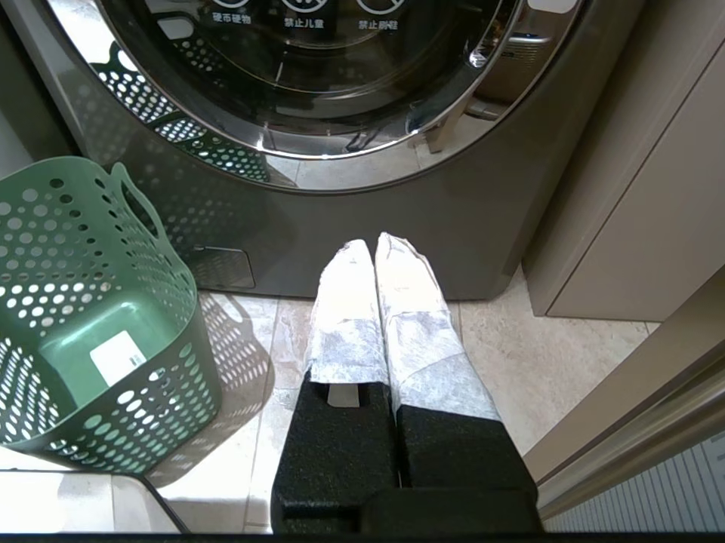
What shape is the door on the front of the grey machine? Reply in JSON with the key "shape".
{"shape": "round"}
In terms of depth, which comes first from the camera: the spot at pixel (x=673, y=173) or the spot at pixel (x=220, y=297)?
spot at pixel (x=673, y=173)
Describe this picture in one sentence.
A gripper with two white-wrapped fingertips points at the front of a dark grey washing machine or dryer, with an empty green plastic basket on the tiled floor to the left.
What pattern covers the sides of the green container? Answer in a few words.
Rows of punched holes
